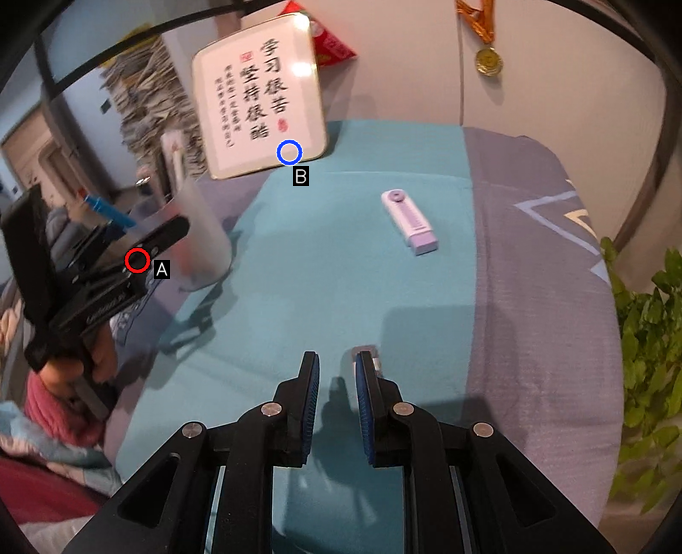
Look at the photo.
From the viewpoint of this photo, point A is 5.3 in away.
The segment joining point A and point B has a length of 10.1 in.
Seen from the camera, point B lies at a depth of 12.5 in.
